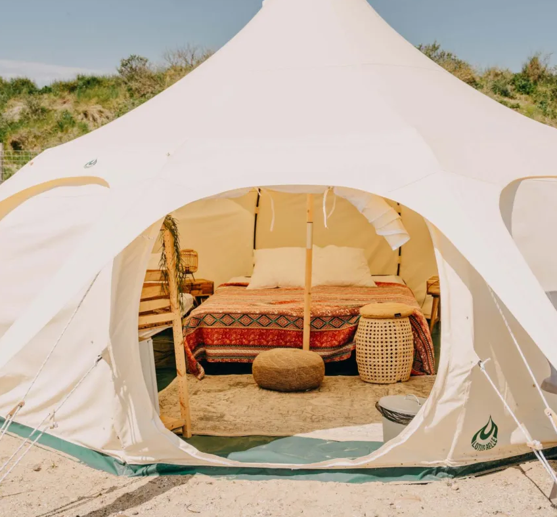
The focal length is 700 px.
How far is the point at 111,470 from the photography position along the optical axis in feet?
11.5

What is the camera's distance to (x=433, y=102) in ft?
12.2

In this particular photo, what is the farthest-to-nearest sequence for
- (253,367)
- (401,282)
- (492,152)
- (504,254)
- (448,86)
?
(401,282), (253,367), (448,86), (492,152), (504,254)

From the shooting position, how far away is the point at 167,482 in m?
3.33

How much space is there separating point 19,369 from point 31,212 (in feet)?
2.97

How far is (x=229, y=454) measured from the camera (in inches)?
145

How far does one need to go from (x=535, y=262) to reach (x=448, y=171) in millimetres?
782

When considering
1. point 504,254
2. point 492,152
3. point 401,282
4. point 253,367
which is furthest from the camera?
point 401,282

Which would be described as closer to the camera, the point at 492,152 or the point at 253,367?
the point at 492,152

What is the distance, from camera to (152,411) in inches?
136

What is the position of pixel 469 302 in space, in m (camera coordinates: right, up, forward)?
(0.89, -0.21, 3.24)

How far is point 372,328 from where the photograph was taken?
5.13m

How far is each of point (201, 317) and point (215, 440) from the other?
164 cm

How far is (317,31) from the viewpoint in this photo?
409cm

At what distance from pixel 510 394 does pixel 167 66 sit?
58.5 feet

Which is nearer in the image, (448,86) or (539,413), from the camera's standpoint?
(539,413)

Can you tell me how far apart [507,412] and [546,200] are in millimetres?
1145

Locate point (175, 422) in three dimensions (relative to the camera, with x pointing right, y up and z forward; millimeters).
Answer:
(-572, -906, 3846)

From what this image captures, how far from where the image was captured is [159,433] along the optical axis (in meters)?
3.40

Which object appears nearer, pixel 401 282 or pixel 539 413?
pixel 539 413

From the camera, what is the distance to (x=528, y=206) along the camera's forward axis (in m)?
3.61

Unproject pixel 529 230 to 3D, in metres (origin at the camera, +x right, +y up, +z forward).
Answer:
(1.28, 0.14, 3.56)

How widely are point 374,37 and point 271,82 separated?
0.76 metres
